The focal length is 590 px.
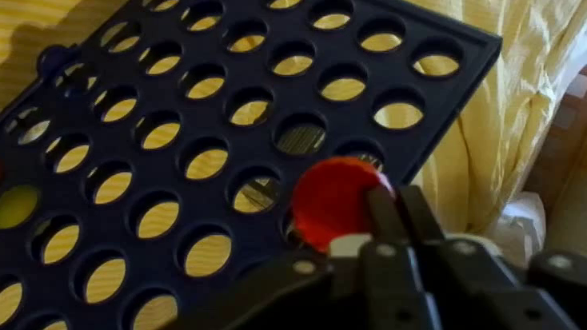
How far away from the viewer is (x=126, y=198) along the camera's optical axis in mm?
271

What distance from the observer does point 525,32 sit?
1083mm

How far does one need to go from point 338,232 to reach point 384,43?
0.171 metres

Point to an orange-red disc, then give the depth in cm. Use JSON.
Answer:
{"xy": [331, 201], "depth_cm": 17.1}

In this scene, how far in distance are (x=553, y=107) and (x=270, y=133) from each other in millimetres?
1353

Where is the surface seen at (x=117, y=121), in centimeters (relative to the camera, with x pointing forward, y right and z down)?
(29.6, -8.9, -2.2)

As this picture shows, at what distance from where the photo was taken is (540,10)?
1088 millimetres

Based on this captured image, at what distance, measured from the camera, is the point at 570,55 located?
4.574 ft

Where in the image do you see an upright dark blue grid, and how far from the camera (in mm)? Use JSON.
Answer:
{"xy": [204, 119], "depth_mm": 287}

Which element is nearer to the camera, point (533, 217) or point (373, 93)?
point (373, 93)

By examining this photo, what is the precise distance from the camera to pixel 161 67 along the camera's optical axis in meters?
0.325

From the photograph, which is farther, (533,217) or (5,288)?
(533,217)

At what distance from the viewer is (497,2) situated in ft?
2.915

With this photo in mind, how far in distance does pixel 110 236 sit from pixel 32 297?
0.135 ft

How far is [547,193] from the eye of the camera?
186.1cm

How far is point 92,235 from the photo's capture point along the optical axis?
0.866 feet

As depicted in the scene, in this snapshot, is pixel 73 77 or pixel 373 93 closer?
pixel 373 93

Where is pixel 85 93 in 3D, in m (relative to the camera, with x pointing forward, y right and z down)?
(0.311, -0.111, -0.038)

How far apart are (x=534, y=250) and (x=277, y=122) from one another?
4.758ft
